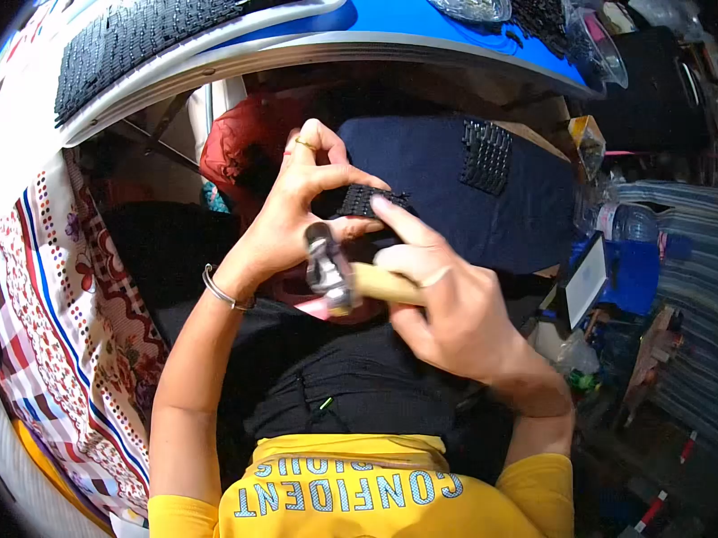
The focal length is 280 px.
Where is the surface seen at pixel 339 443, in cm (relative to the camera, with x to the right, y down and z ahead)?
(-2.4, 19.8, 26.9)

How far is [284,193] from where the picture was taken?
188 mm

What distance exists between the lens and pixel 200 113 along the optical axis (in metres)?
0.587

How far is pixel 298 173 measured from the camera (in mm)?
190

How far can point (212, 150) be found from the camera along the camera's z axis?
47.1 centimetres

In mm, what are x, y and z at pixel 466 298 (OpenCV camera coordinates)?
(62, 17, 152)

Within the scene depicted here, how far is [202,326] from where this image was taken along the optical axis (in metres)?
0.217

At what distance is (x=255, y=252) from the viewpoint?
0.204 metres

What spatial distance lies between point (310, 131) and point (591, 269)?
3.239ft

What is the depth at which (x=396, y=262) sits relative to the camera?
16.3cm

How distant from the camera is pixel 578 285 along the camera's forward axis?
0.685 meters

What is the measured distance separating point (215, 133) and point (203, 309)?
0.428m

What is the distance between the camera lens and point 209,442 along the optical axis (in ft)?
0.757

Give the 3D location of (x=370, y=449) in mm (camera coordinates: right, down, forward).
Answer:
(12, 202, 264)
